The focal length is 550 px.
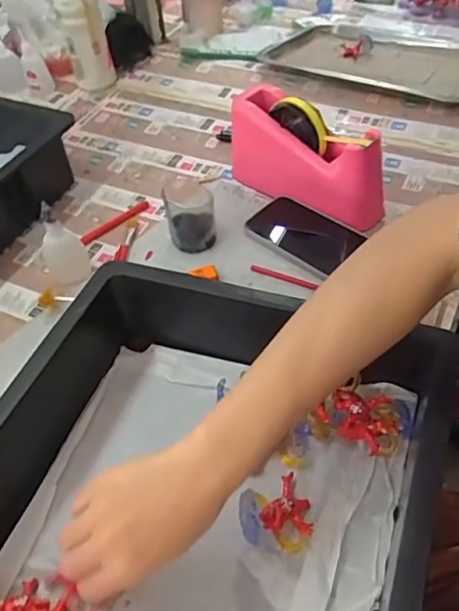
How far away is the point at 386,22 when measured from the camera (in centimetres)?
101.1

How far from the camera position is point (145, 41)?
0.947 meters

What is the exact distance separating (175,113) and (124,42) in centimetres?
20.3

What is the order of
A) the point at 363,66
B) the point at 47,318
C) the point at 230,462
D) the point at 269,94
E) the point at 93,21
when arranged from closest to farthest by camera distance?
the point at 230,462, the point at 47,318, the point at 269,94, the point at 93,21, the point at 363,66

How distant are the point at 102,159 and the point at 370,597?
637 mm

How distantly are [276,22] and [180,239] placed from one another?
0.681 meters

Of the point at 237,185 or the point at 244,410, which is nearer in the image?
the point at 244,410

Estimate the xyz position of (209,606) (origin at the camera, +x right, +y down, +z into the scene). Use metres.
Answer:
(-0.013, 0.204, 0.377)

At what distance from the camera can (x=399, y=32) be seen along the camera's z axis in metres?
0.976

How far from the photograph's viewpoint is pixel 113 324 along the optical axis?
0.533 meters

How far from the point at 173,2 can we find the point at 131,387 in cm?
98.1

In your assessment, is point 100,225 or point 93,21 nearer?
point 100,225

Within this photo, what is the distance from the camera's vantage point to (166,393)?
50.4 centimetres

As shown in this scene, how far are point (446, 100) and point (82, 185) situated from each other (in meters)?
0.508

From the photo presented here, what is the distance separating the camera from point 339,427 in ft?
1.480

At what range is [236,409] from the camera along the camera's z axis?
339 millimetres

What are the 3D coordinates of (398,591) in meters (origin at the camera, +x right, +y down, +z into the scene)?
(0.096, 0.162, 0.313)

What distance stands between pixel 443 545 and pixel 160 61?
84.6cm

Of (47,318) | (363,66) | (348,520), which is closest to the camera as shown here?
(348,520)

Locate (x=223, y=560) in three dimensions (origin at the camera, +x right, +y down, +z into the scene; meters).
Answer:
(-0.004, 0.183, 0.400)

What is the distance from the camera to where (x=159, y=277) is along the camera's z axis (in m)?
0.486

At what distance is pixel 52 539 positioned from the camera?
1.372 feet

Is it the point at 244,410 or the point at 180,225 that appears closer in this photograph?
the point at 244,410
